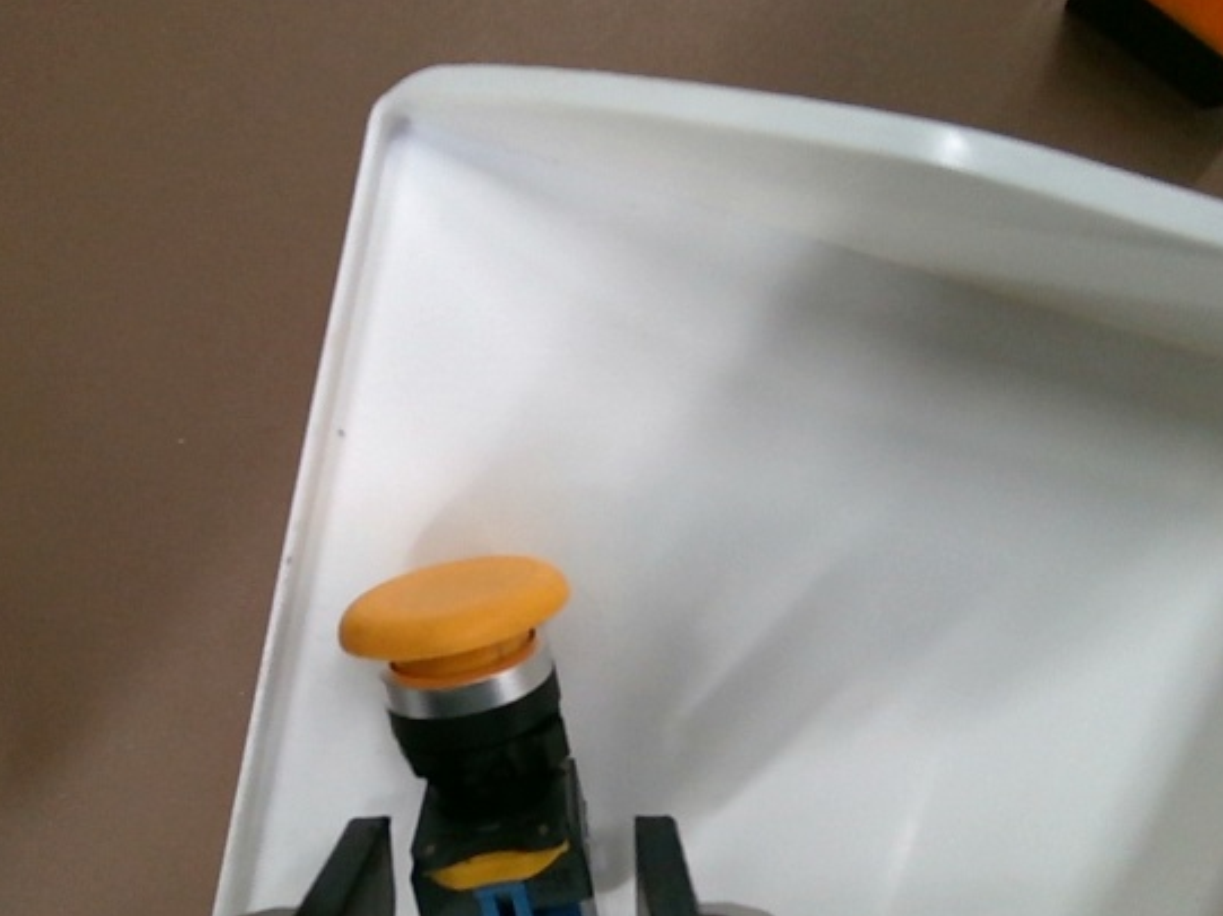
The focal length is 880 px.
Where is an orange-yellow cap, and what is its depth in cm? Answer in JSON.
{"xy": [460, 618], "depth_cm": 14.5}
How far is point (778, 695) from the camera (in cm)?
19.0
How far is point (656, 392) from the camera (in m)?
0.171
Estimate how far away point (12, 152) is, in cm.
34.0
